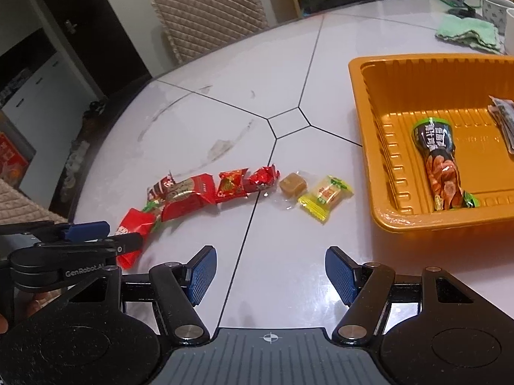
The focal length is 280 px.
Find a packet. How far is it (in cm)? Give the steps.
Position in the image: (331, 190)
Opposite edges: (309, 212), (342, 179)
Apparent size = √((342 − 309)² + (212 − 179)²) = 47 px
Real size ≈ 4.5 cm
Depth = focal length × real size ÷ apparent size = 280 × 4.5 ÷ 47 = 26.8 cm
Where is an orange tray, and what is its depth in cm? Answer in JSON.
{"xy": [398, 91], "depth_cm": 28.3}
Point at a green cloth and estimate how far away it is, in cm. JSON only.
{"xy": [476, 34], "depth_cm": 32.5}
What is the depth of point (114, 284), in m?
0.072
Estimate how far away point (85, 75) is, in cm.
240.1
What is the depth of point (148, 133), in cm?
44.2
